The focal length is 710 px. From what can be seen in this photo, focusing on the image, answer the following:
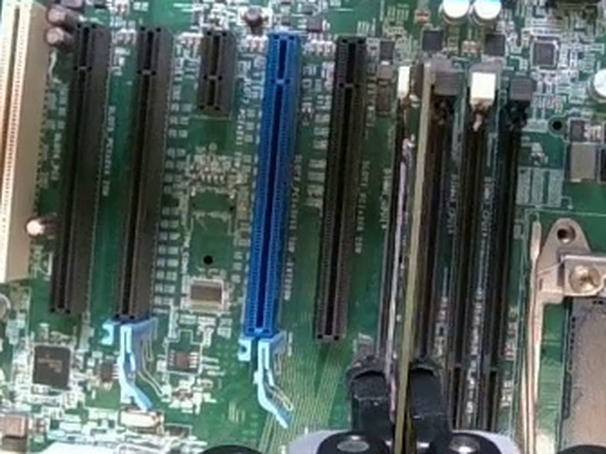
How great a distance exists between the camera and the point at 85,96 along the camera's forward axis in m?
0.215

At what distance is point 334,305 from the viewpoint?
208 mm

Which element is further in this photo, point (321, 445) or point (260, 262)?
point (260, 262)

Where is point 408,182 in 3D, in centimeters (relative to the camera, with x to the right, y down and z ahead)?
(3.2, -1.3, 21.0)

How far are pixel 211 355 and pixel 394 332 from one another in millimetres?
57

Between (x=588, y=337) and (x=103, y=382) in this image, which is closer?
(x=588, y=337)

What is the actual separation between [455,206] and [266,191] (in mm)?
56

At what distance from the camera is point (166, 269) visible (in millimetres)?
224

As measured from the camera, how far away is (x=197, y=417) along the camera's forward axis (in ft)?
0.732

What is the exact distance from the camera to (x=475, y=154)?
0.206 meters

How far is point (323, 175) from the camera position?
0.700 ft

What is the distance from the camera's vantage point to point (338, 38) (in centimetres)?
20.5

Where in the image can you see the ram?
(421,211)

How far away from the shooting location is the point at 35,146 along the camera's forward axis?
22.4cm

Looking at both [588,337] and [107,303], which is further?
[107,303]

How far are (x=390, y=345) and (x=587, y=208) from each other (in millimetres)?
71

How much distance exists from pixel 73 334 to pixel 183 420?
0.044 m

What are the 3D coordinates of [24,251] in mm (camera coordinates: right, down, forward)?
(-86, 7, 223)
